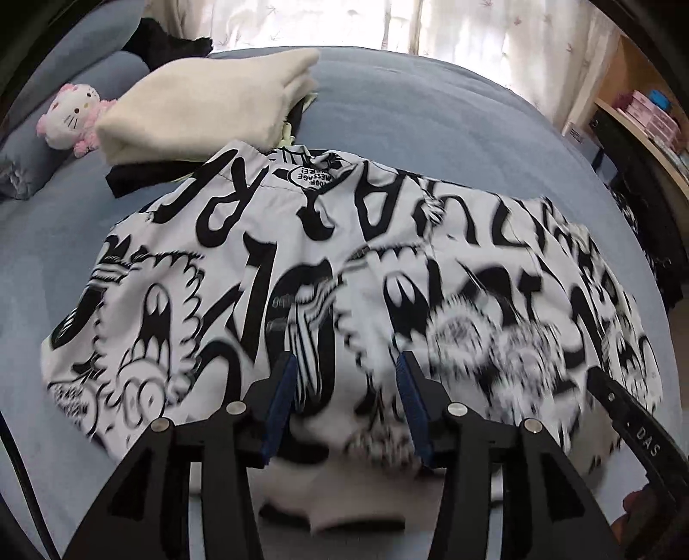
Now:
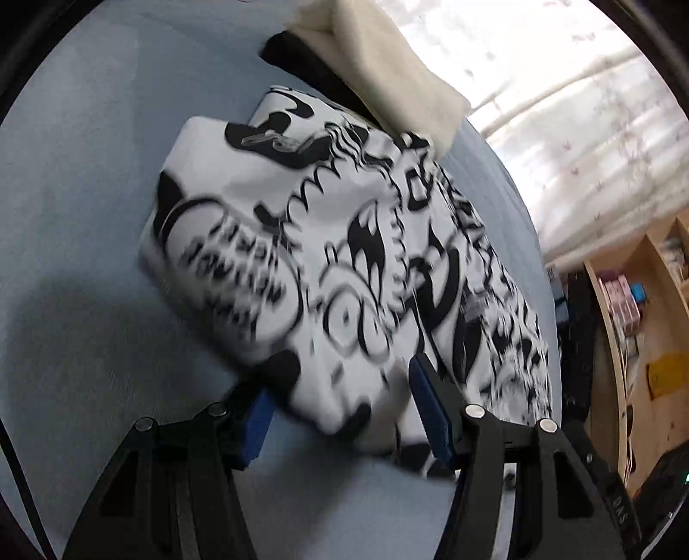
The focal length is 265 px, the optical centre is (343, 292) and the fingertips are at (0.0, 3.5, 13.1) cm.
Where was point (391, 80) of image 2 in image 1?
[185, 128]
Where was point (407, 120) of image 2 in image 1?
[218, 144]
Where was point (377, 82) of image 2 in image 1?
[174, 142]
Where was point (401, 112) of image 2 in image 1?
[210, 142]
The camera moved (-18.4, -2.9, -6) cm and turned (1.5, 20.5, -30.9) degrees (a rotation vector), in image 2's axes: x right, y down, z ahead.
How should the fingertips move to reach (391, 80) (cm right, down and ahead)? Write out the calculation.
In image 1: (185, 128)
Lens distortion: too large to triangulate
Depth by eye ≈ 20.6 cm
Right of the camera ≈ 5.0 cm
Down from the camera ≈ -21.9 cm
Offset = (right, down, depth) - fingertips = (5.0, -21.9, 20.6) - (0.0, 3.5, 13.1) = (5.0, -25.4, 7.5) cm
Is that point where the fingertips would close? no
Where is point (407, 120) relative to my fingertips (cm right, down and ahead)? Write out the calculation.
In image 1: (218, 144)
Lens distortion: too large to triangulate
Depth by eye ≈ 23.1 cm
Right of the camera ≈ 6.7 cm
Down from the camera ≈ -18.1 cm
Offset = (right, down, depth) - fingertips = (6.7, -18.1, 23.1) - (0.0, 3.5, 13.1) = (6.7, -21.6, 10.0) cm
Is that point where the fingertips would close? no
